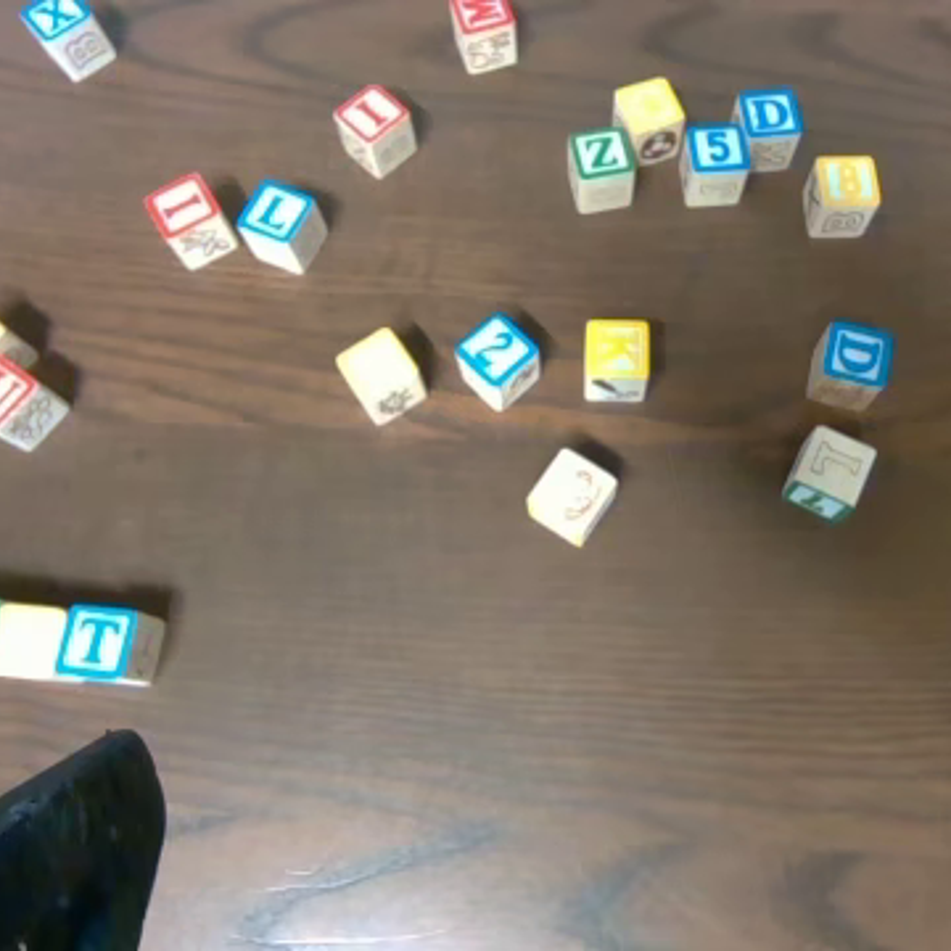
[request] Sideways adjustment for the pale block at (379, 368) in cm?
[reply] left: 9.4 centimetres
[request] Approach-axis distance from fingertips to the pale block at (379, 368), please. Give it in cm.
[reply] about 31.7 centimetres
